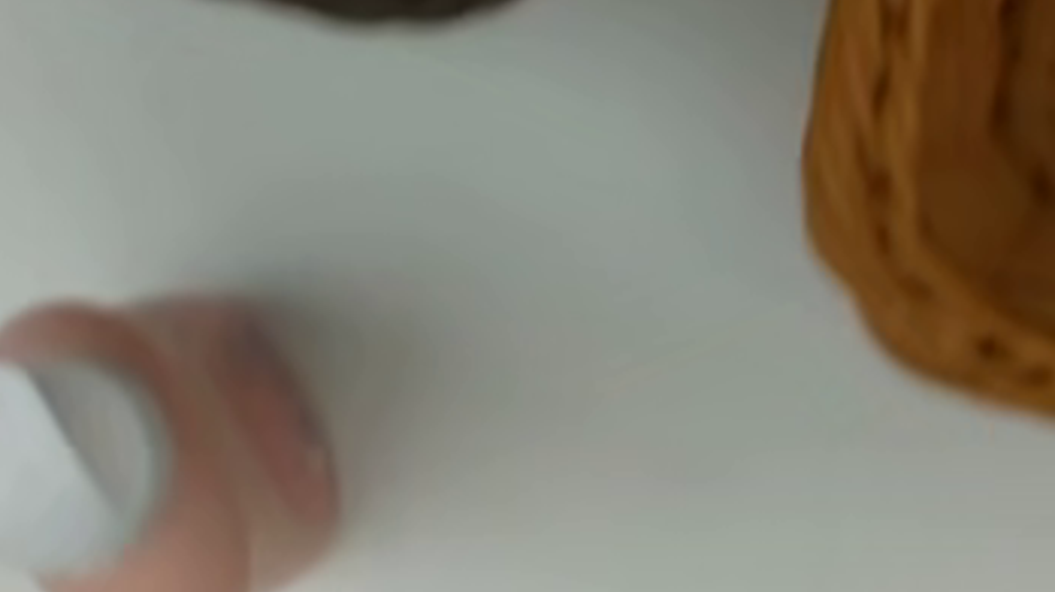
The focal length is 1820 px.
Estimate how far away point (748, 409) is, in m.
0.33
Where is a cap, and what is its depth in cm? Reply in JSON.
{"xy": [46, 454], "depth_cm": 22.5}
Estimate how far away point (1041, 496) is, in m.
0.33
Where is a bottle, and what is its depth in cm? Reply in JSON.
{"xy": [219, 518], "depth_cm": 25.2}
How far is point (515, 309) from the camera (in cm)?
33.1
